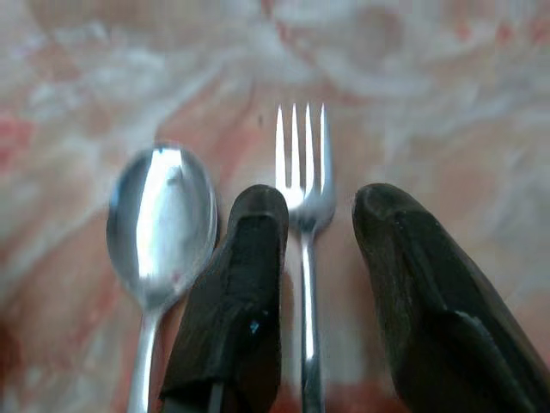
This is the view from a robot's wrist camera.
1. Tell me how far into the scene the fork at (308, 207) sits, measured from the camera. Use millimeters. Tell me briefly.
From the viewpoint of this photo, the fork at (308, 207) is 131 millimetres away.
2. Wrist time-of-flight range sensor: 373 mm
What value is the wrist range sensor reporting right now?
The wrist range sensor is reporting 373 mm.
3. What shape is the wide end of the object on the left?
A rounded oval
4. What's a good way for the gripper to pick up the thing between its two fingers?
Close the fingers gently around its thin handle and keep the pointed tines away from people.
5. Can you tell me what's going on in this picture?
Two dark gripper fingers are positioned on either side of a metal fork, with a metal spoon lying to the left on a blurry reddish and whitish patterned surface.
